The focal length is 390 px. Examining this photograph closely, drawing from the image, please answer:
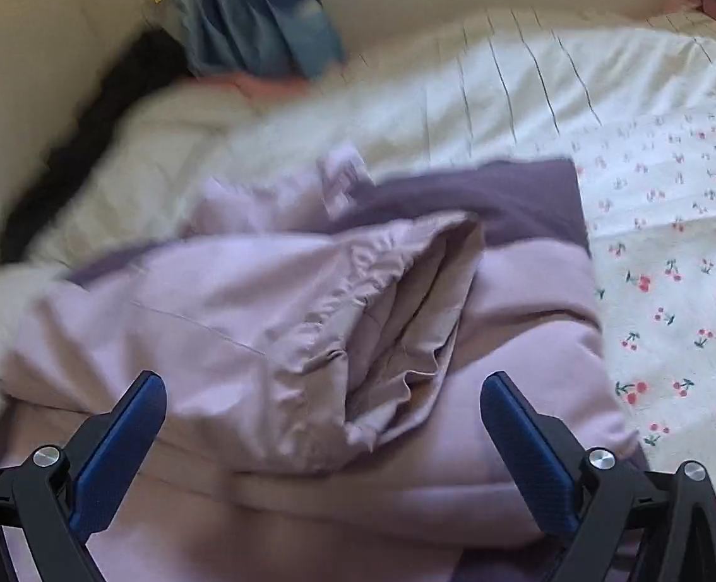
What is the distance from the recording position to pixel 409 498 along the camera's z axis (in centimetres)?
13.2

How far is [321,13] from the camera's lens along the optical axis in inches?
25.88

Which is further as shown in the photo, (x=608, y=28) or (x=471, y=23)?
(x=471, y=23)

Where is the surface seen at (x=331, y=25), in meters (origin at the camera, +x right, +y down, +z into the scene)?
(-0.043, -0.563, 0.691)

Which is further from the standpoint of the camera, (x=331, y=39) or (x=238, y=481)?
(x=331, y=39)

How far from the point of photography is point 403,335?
0.164 m

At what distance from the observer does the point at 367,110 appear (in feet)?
1.738

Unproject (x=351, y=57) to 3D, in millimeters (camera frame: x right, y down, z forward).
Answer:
(-4, -509, 746)

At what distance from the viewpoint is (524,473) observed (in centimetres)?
8.3

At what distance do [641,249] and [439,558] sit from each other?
0.221m

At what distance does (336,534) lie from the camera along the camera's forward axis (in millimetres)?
144

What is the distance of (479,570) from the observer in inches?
4.46

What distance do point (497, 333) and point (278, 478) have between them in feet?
0.383

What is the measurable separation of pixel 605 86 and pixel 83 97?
4.140 feet

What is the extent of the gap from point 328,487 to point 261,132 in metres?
0.591

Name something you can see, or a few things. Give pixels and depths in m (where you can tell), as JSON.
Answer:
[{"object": "cherry-print sheet", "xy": [701, 266]}, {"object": "dark garment", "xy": [83, 152], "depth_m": 0.612}, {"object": "striped cream cover", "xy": [512, 70], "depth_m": 0.431}, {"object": "gathered cuff", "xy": [405, 291], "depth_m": 0.168}, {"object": "lilac padded jacket", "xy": [228, 310]}]

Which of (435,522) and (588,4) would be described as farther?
(588,4)

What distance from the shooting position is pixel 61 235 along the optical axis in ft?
1.876
